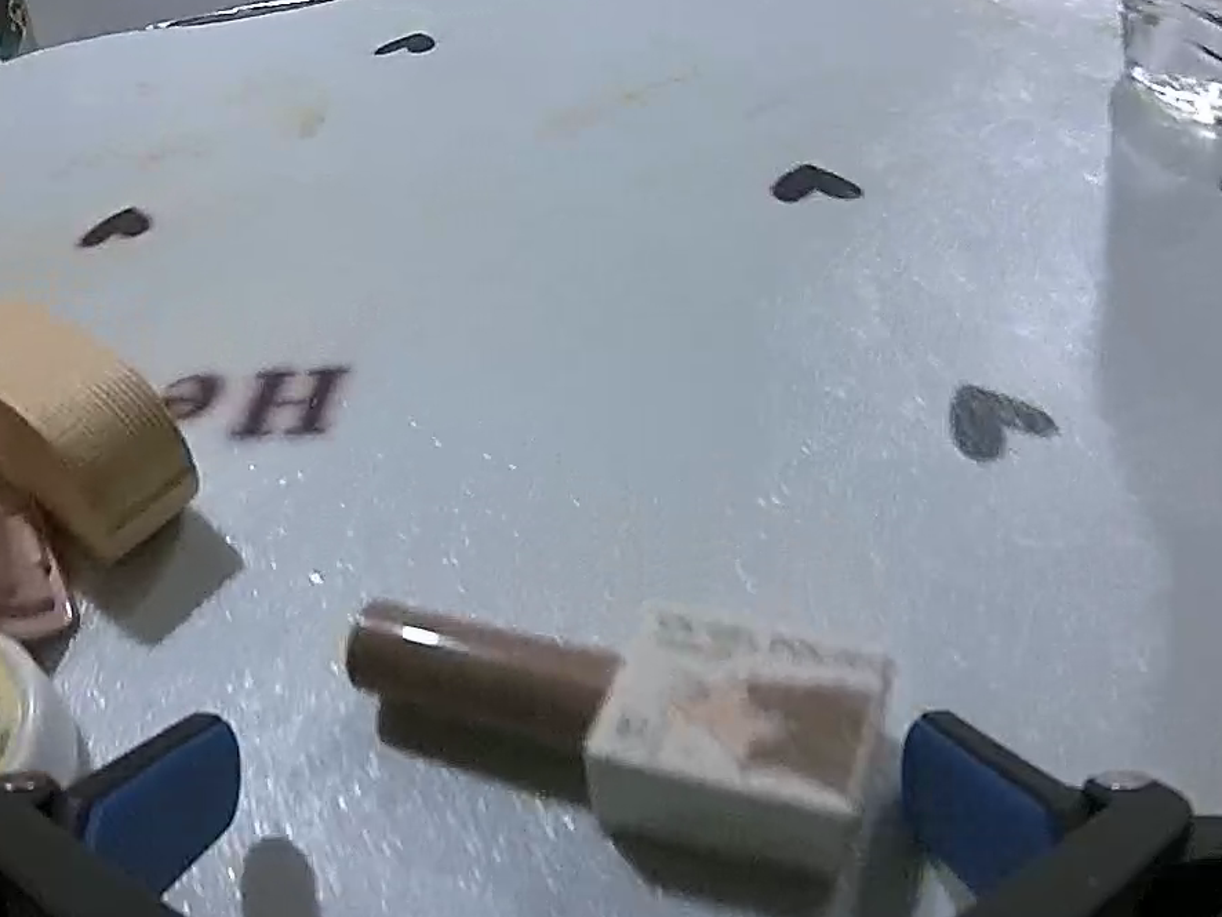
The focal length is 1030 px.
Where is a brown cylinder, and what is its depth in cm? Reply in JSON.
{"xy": [469, 670], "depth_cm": 15.7}
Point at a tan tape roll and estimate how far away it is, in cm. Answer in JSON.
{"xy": [55, 410], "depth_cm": 18.2}
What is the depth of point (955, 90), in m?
0.350
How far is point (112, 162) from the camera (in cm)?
37.6
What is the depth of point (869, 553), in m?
0.190
